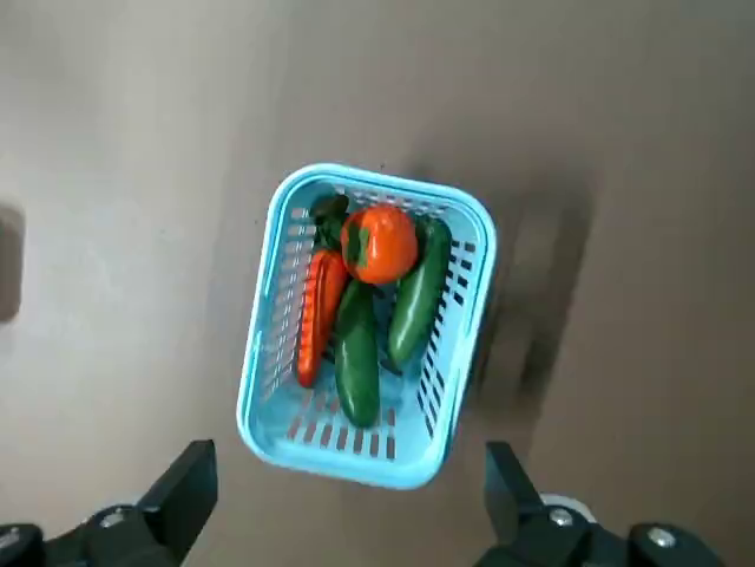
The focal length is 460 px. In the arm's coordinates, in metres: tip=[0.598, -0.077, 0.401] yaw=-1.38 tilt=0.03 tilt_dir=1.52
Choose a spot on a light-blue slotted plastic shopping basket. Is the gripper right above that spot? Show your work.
Light-blue slotted plastic shopping basket: pixel (280, 253)
Where the gripper would land: (381, 295)
Offset right in the picture ≈ -0.086 m
Offset up in the picture ≈ 0.056 m
Picture right, in the arm's axes = (cos(yaw), sin(yaw)) = (cos(-1.38), sin(-1.38)) = (0.190, -0.982)
Picture up, in the arm's axes = (-sin(yaw), cos(yaw)) = (0.982, 0.190)
Move = offset right * picture right + offset up * picture up = -0.086 * (0.190, -0.982) + 0.056 * (0.982, 0.190) = (0.039, 0.095) m
New position = tip + move = (0.598, -0.077) + (0.039, 0.095) = (0.637, 0.018) m
Length of the move = sqrt(0.039^2 + 0.095^2) = 0.103 m
Lined up (within 0.02 m)? 0.103 >= 0.02, so no
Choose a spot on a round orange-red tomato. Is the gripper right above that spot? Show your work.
Round orange-red tomato: pixel (378, 245)
Where the gripper would land: (381, 295)
Offset right in the picture ≈ -0.001 m
Offset up in the picture ≈ 0.061 m
Picture right, in the arm's axes = (cos(yaw), sin(yaw)) = (cos(-1.38), sin(-1.38)) = (0.190, -0.982)
Picture up, in the arm's axes = (-sin(yaw), cos(yaw)) = (0.982, 0.190)
Move = offset right * picture right + offset up * picture up = -0.001 * (0.190, -0.982) + 0.061 * (0.982, 0.190) = (0.060, 0.013) m
New position = tip + move = (0.598, -0.077) + (0.060, 0.013) = (0.658, -0.064) m
Length of the move = sqrt(0.060^2 + 0.013^2) = 0.061 m
Lined up (within 0.02 m)? 0.061 >= 0.02, so no
